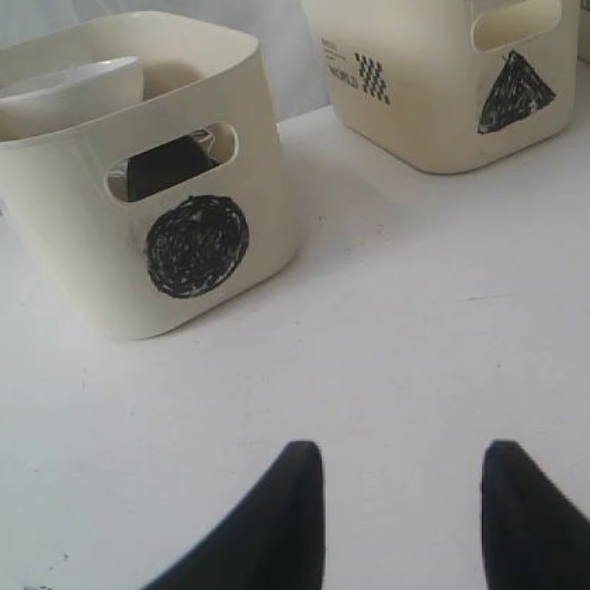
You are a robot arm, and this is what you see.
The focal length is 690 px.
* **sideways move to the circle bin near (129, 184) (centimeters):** 14.9 left
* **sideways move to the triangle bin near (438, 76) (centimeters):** 3.1 right
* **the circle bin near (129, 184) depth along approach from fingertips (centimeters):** 28.7
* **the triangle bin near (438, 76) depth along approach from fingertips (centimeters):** 41.0
